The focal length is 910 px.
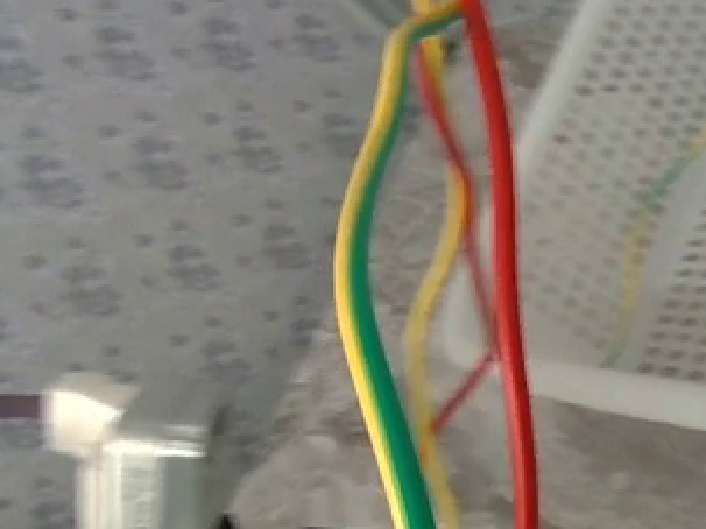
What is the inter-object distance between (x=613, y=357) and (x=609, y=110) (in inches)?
5.25

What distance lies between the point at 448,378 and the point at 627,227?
0.169 metres

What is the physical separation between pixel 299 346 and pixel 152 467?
60.6 centimetres

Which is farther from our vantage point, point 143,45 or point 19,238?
point 143,45

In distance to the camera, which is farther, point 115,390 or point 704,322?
point 704,322

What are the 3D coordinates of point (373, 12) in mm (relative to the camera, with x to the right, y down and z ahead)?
(21, -224, 854)

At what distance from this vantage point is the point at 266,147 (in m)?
0.812

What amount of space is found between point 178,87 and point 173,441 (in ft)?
1.898

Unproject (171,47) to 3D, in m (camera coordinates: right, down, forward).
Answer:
(-0.142, -0.169, 0.766)

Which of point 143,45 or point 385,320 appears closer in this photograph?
point 385,320

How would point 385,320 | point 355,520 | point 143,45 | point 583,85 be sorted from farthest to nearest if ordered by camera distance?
1. point 143,45
2. point 385,320
3. point 355,520
4. point 583,85

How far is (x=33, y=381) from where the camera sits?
713 mm

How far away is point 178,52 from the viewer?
2.523 feet

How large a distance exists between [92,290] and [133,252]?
0.044m

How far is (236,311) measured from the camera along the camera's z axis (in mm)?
801

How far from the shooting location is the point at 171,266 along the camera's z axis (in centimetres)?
76.8

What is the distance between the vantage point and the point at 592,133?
48.9 centimetres

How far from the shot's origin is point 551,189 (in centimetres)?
47.7

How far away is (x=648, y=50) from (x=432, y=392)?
0.252 metres

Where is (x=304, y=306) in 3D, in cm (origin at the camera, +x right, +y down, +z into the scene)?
(-4.3, 4.0, 83.5)

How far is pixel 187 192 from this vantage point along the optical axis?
0.775 meters

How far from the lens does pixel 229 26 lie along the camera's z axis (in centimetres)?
79.2

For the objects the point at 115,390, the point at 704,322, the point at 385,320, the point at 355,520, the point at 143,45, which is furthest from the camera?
the point at 143,45
